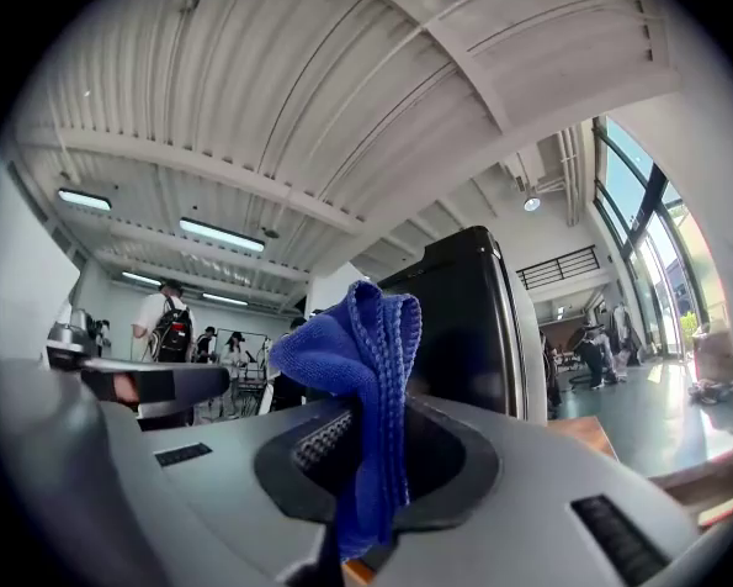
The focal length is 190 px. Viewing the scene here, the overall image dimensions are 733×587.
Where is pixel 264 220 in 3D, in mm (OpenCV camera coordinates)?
(-1454, -1038, 2397)

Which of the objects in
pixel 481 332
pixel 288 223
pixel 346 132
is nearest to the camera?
pixel 481 332

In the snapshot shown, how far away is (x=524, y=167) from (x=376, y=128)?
4855mm

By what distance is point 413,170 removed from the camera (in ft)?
5.643

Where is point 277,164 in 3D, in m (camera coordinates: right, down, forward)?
(-0.932, -1.328, 1.633)

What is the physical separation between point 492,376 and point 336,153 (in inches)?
81.63

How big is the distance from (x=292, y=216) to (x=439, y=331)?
2695mm

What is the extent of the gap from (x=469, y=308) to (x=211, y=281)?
217.92 inches

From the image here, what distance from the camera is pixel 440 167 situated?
152.6 centimetres

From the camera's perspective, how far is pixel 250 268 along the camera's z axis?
3.306m

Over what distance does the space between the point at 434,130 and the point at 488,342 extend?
1.957 m

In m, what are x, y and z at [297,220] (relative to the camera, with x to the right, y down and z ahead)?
(-0.970, -1.023, 2.455)

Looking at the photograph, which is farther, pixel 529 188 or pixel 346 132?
pixel 529 188

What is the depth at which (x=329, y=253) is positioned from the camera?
10.329 ft

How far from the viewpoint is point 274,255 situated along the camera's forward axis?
3.282m

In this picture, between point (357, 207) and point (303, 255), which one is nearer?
point (357, 207)

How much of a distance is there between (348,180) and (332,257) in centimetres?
142.8

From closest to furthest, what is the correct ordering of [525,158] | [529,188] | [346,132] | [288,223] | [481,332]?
1. [481,332]
2. [346,132]
3. [288,223]
4. [525,158]
5. [529,188]

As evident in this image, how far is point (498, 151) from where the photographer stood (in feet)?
3.693

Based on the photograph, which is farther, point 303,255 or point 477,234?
point 303,255

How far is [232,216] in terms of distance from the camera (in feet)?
7.427

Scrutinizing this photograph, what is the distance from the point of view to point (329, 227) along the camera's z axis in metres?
2.616

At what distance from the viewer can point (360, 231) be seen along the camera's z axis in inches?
96.17
